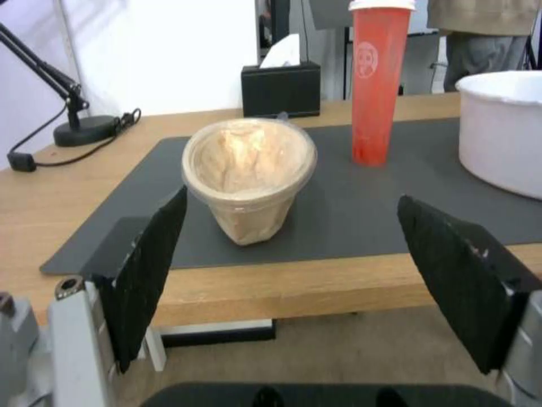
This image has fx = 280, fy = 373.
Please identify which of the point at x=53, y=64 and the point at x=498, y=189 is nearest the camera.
the point at x=498, y=189
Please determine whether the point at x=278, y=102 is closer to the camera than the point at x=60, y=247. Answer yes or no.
no
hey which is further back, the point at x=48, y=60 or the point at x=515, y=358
the point at x=48, y=60
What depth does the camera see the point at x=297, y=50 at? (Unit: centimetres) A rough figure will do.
around 71 centimetres
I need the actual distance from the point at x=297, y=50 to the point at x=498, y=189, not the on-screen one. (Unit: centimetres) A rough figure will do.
around 51 centimetres
